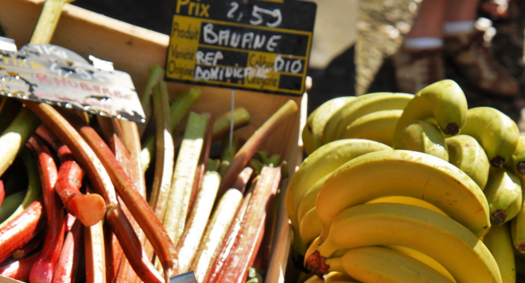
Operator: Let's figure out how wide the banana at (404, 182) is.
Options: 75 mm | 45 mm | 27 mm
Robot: 45 mm
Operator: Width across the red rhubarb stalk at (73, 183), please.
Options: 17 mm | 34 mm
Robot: 34 mm
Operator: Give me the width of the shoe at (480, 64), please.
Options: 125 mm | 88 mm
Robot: 88 mm
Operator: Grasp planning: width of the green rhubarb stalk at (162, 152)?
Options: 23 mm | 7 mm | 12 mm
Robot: 23 mm
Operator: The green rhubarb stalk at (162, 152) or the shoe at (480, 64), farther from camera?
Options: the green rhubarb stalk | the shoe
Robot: the shoe
